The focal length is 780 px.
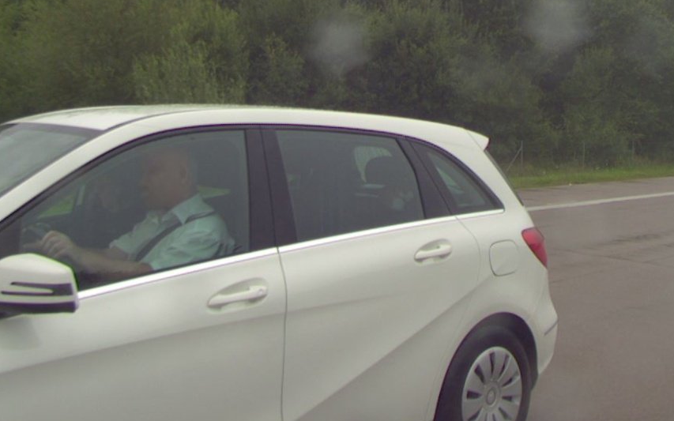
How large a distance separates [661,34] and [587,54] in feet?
19.2

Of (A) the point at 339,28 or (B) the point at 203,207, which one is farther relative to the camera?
(A) the point at 339,28

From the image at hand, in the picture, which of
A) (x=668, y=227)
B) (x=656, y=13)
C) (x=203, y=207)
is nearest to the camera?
(x=203, y=207)

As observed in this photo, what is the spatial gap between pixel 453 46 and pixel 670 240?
91.0 ft

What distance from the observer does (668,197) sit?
1590 centimetres

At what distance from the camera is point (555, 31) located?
50.5m

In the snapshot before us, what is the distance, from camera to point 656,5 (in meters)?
50.5

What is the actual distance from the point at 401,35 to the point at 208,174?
3551 centimetres

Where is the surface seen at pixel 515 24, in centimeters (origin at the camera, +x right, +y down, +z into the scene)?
(1140, -1138, 4911)

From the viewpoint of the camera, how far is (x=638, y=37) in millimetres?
50652

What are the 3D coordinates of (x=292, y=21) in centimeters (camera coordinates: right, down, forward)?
(-180, -745, 3158)

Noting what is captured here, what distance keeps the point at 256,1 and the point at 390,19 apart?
973 centimetres

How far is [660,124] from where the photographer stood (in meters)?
48.9

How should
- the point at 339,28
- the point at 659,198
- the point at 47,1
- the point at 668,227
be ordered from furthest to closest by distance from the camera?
1. the point at 339,28
2. the point at 47,1
3. the point at 659,198
4. the point at 668,227

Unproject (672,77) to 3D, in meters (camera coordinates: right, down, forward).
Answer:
(21.23, -8.14, 49.26)

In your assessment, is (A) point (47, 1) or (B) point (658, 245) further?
(A) point (47, 1)

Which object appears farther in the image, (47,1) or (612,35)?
(612,35)

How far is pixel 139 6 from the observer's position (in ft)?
73.9

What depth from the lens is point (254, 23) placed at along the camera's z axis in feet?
105

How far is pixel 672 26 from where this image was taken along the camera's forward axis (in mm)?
49955

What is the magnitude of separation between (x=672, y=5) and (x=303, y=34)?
39.2 m

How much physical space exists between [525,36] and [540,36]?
206 cm

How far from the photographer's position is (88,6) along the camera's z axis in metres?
23.0
